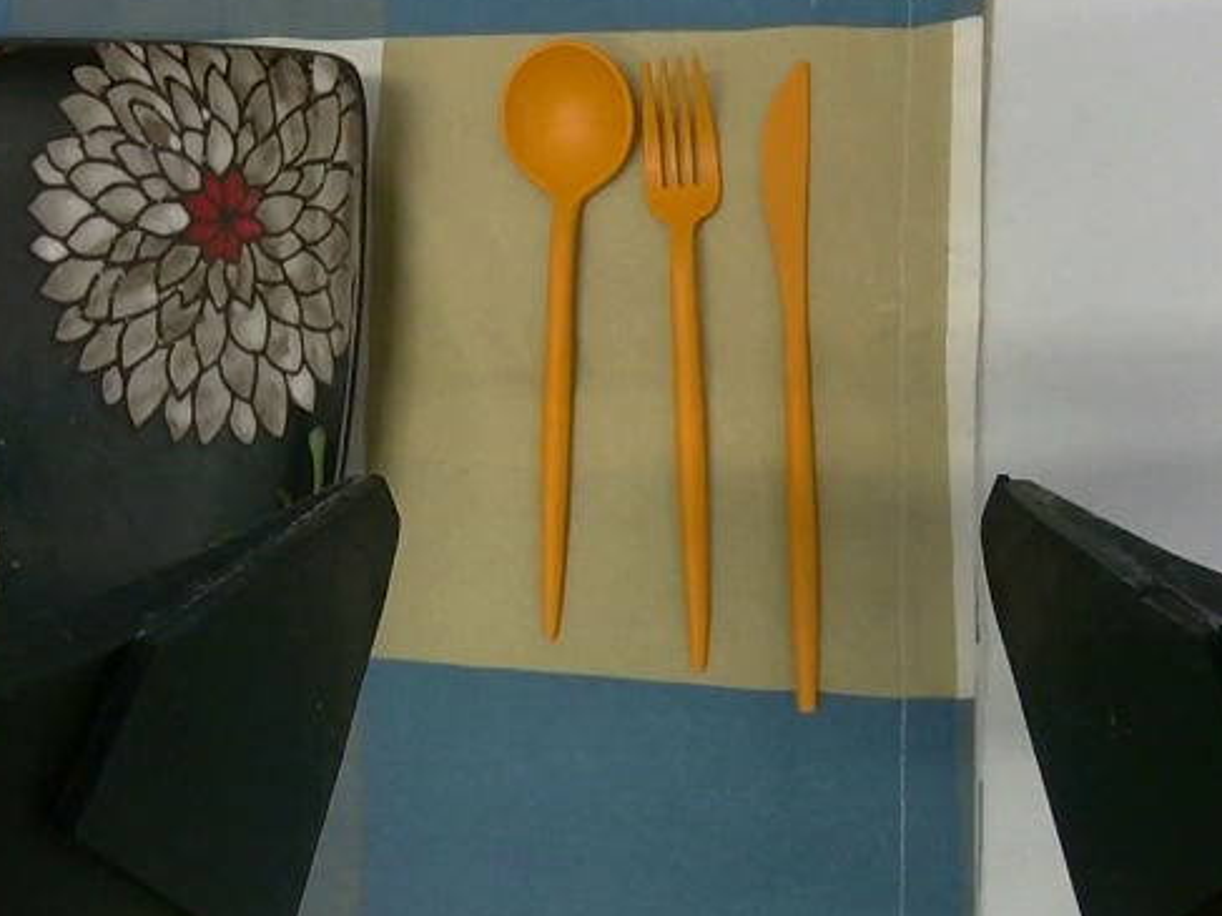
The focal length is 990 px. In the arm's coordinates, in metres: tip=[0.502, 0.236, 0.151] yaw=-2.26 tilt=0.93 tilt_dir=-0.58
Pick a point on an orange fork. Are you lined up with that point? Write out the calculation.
Orange fork: at (686, 342)
Going straight down, the gripper lands at: (758, 465)
Gap right in the image: about -0.020 m
Gap up in the image: about 0.035 m
Image right, in the arm's axes = (cos(yaw), sin(yaw)) = (cos(-2.26), sin(-2.26)) = (-0.636, -0.772)
Image up, in the arm's axes = (-sin(yaw), cos(yaw)) = (0.772, -0.636)
Move = gap right * image right + gap up * image up = -0.020 * (-0.636, -0.772) + 0.035 * (0.772, -0.636) = (0.040, -0.007) m
Target = tip + move = (0.502, 0.236) + (0.040, -0.007) = (0.542, 0.229) m
Length of the move = sqrt(0.040^2 + (-0.007)^2) = 0.041 m
Lined up (within 0.02 m)? 0.041 >= 0.02, so no
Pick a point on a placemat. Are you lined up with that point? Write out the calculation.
Placemat: at (641, 816)
Going straight down, the gripper lands at: (758, 465)
Gap right in the image: about -0.036 m
Gap up in the image: about -0.103 m
Image right, in the arm's axes = (cos(yaw), sin(yaw)) = (cos(-2.26), sin(-2.26)) = (-0.636, -0.772)
Image up, in the arm's axes = (-sin(yaw), cos(yaw)) = (0.772, -0.636)
Move = gap right * image right + gap up * image up = -0.036 * (-0.636, -0.772) + (-0.103) * (0.772, -0.636) = (-0.057, 0.093) m
Target = tip + move = (0.502, 0.236) + (-0.057, 0.093) = (0.445, 0.329) m
Length of the move = sqrt((-0.057)^2 + 0.093^2) = 0.109 m
Lined up (within 0.02 m)? 0.109 >= 0.02, so no
